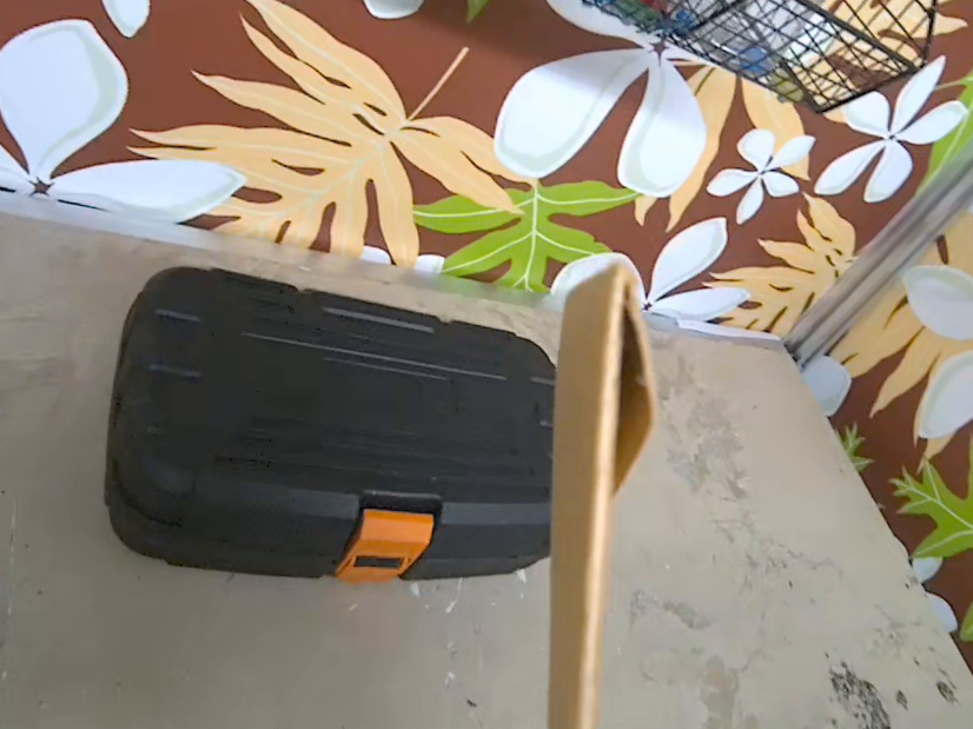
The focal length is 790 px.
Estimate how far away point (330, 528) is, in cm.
36.6
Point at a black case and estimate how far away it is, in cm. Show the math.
Position in the image: (298, 406)
Opposite edges: (318, 575), (350, 300)
Apparent size = sqrt((350 - 318)^2 + (575 - 300)^2) = 277 px
Actual size ≈ 13.8 cm
Distance from the camera = focal length * actual size / apparent size = 790 * 13.8 / 277 = 39.4 cm
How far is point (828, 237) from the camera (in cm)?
77.8
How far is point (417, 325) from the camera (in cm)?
46.0
